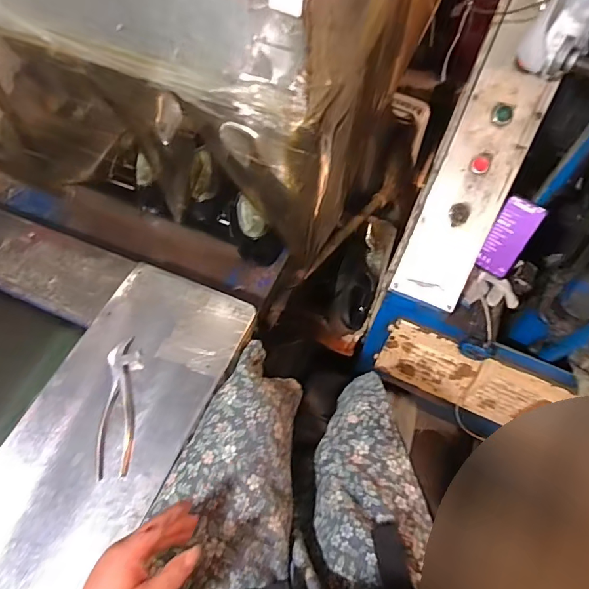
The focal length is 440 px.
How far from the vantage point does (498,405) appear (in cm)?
102.0

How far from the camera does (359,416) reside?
688 mm

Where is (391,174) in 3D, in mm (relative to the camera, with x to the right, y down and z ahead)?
(296, -364, 1342)

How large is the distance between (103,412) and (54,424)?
0.064 metres

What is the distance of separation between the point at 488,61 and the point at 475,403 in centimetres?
74.5

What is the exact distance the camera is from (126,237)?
89.9cm

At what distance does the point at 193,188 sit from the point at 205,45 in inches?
14.44

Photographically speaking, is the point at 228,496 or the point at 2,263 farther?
the point at 2,263

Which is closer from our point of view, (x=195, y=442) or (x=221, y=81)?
(x=221, y=81)

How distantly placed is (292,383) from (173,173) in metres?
0.418

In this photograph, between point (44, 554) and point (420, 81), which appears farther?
point (420, 81)

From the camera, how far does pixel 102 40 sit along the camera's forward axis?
1.717ft

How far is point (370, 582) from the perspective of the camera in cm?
50.1

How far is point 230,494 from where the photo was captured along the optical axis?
0.534 meters

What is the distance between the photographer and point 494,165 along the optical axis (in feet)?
2.573

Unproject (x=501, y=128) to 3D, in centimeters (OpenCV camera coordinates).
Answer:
(36.2, -29.0, 77.2)

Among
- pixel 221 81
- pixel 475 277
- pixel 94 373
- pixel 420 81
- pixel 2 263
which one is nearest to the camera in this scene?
pixel 221 81

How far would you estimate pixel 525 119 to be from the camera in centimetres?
75.9

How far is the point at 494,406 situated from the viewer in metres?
1.036

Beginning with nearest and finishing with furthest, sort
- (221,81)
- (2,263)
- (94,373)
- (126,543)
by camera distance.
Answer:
1. (126,543)
2. (221,81)
3. (94,373)
4. (2,263)

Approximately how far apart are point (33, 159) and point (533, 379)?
1.070 m

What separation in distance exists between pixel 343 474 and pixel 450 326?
0.401 m

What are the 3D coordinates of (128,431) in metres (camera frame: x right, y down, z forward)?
(-0.227, 0.187, 0.602)
